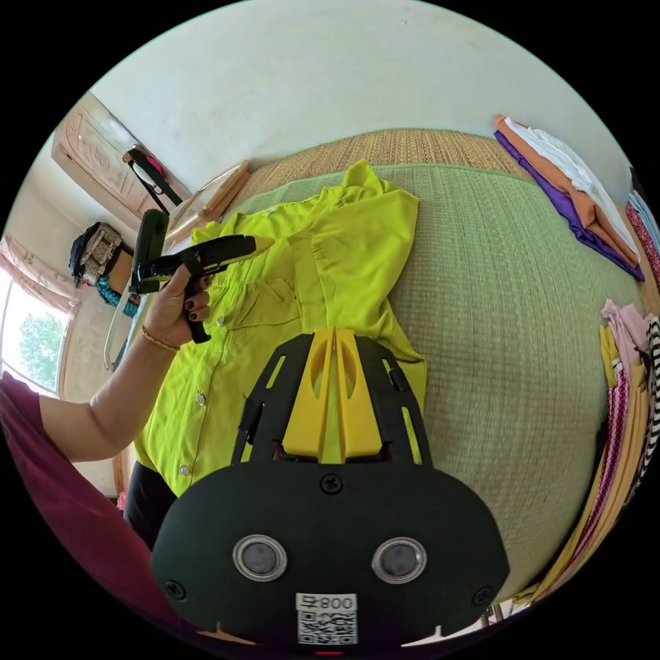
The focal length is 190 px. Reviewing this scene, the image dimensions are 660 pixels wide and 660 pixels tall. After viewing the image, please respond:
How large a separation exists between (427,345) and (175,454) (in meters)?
0.501

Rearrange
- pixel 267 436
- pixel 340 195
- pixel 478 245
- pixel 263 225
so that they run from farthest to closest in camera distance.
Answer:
pixel 263 225
pixel 340 195
pixel 478 245
pixel 267 436

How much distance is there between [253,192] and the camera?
53.5cm

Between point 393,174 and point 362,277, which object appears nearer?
point 362,277

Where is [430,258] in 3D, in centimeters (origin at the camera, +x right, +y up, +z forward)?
(13.9, 11.0, 24.2)

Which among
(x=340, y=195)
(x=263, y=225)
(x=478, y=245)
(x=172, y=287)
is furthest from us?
(x=263, y=225)

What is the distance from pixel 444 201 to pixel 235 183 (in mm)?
749

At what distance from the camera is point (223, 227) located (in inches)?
18.99

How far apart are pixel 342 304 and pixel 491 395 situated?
210 mm

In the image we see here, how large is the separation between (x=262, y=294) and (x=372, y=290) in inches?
7.65

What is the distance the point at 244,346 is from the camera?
304 mm

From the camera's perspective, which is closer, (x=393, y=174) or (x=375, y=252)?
(x=375, y=252)

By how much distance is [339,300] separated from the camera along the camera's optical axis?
246 mm

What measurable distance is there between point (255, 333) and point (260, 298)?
0.062m

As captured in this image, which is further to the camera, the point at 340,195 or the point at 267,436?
the point at 340,195

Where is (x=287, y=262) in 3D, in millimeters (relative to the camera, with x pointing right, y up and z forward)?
(-82, 133, 326)

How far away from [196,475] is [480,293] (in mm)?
538

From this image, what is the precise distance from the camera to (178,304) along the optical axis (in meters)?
0.188

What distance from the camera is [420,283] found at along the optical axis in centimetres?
23.6

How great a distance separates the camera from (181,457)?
26.1cm

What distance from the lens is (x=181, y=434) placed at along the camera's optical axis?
28.7 cm

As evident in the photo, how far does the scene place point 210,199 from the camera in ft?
1.658

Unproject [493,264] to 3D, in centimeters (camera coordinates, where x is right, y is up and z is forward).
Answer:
(22.9, 10.2, 20.6)
